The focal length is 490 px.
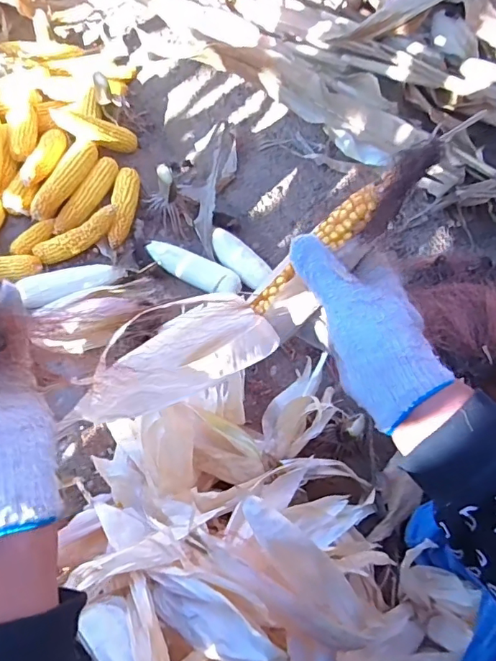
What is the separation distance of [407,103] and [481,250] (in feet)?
1.227

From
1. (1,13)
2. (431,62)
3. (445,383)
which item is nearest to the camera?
(445,383)

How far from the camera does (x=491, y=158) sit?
3.528ft

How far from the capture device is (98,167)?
39.71 inches

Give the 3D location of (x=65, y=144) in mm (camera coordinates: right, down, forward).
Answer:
(-387, -394, 1031)

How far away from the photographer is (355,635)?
1.731ft

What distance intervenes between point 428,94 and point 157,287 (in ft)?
2.344

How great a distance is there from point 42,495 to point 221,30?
1.162 meters

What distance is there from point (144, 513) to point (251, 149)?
786 millimetres

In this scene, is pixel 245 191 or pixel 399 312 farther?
pixel 245 191

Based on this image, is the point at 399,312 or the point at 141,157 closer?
the point at 399,312

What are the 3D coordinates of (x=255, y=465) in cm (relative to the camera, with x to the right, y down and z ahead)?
(1.1, 19.5, 70.3)

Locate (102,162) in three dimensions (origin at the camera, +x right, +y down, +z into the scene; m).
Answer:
(-0.304, -0.351, 1.016)

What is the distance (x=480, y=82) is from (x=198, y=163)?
588 millimetres

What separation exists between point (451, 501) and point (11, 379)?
0.955 ft

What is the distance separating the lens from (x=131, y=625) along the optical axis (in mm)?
500

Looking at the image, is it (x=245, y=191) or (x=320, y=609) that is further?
(x=245, y=191)

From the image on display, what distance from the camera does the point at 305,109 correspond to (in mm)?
1023

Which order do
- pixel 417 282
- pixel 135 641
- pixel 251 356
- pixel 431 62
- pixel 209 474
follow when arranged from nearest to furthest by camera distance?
1. pixel 251 356
2. pixel 135 641
3. pixel 209 474
4. pixel 417 282
5. pixel 431 62

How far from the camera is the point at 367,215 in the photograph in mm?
360

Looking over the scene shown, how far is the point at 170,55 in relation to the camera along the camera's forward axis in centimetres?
119.7

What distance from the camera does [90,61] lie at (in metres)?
1.179

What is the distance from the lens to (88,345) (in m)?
0.890
